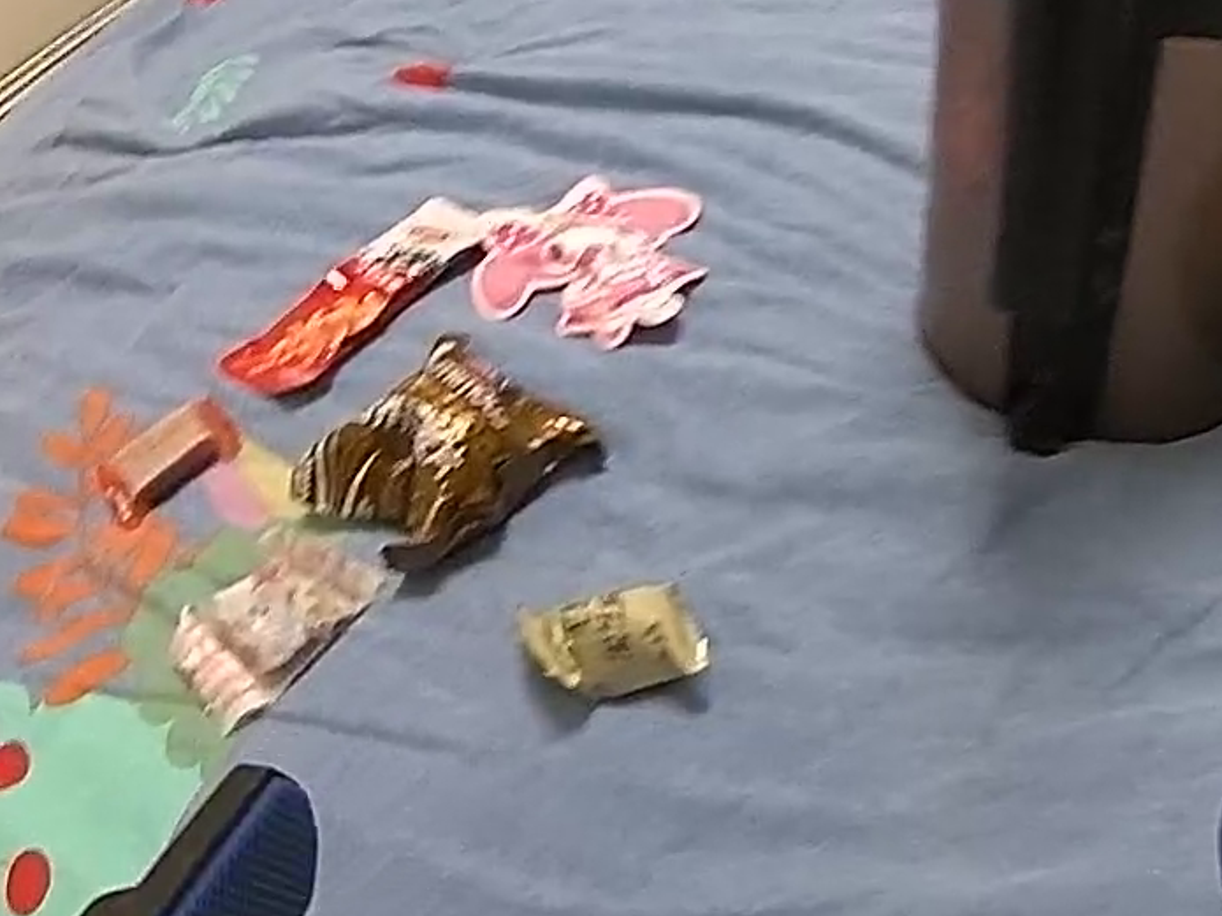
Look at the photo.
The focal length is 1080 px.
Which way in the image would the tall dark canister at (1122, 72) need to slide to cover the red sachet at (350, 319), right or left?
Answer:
left
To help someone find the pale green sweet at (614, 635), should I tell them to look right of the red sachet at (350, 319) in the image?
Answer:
yes
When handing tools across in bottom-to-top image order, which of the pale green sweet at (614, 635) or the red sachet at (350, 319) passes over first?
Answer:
the pale green sweet
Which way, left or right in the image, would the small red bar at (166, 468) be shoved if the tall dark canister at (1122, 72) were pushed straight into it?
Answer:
left
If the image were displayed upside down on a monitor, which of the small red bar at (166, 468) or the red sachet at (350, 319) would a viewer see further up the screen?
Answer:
the small red bar
